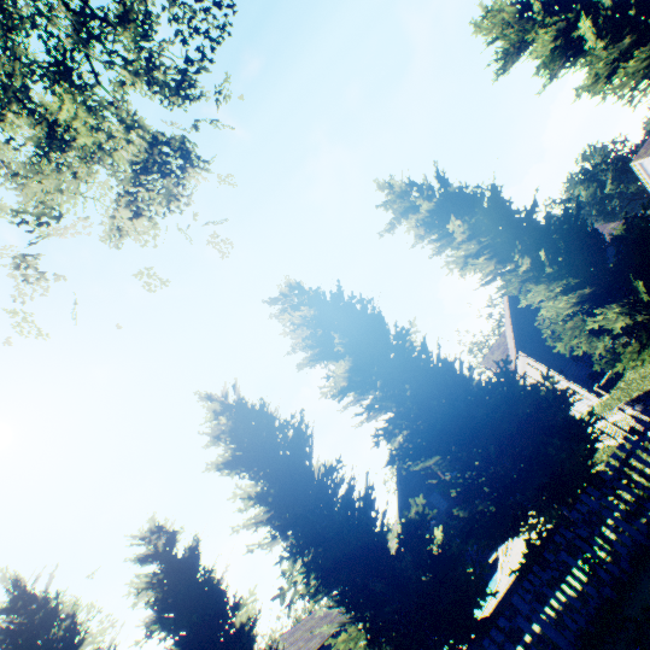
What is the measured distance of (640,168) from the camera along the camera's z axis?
52405mm

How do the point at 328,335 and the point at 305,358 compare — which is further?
the point at 305,358

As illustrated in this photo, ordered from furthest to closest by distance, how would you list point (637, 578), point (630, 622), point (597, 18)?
point (597, 18), point (637, 578), point (630, 622)

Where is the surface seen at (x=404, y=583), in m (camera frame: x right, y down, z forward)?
(2.00, 6.46, 10.12)

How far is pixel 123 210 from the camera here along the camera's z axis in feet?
24.9

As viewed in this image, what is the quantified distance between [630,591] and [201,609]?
1169 cm

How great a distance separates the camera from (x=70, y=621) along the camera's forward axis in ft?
49.0

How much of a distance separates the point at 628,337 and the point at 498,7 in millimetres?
15709

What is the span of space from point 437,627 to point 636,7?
2077 centimetres

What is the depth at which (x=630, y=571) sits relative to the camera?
7.63 m

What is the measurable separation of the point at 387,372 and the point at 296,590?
683 cm

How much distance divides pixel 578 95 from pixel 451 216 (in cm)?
815

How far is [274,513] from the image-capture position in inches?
528

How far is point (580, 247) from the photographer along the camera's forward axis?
12.0 metres

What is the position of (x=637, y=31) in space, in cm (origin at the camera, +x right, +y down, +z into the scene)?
(1130, -1062, 1351)

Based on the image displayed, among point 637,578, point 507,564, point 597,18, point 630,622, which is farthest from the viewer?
point 507,564

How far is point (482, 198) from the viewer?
558 inches

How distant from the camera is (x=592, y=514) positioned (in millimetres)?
8104

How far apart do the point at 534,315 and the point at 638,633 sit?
31734 millimetres

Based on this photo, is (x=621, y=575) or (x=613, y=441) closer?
(x=621, y=575)

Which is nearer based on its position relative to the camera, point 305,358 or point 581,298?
point 581,298

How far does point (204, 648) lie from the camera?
11765 millimetres

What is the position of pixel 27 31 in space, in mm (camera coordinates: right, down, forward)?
(-7104, -6998, 8739)
